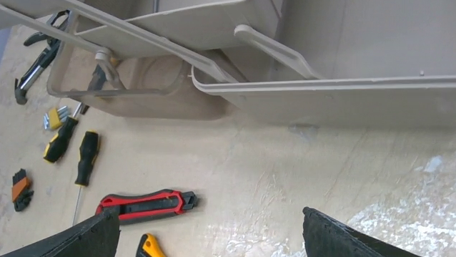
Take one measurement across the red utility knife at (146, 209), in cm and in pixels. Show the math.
Real size ~ 3.1 cm
Endpoints: (145, 194), (147, 221)
Size in pixels = sqrt((147 - 145)**2 + (221 - 194)**2) = 27 px
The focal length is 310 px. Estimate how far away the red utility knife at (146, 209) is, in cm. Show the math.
Depth = focal length * real size / size in pixels = 310 * 3.1 / 27 = 35.6 cm
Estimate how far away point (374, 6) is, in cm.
30.5
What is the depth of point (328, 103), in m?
0.225
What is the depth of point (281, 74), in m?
0.338
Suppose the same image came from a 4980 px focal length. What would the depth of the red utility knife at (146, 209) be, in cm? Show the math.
Depth = focal length * real size / size in pixels = 4980 * 3.1 / 27 = 571.8 cm
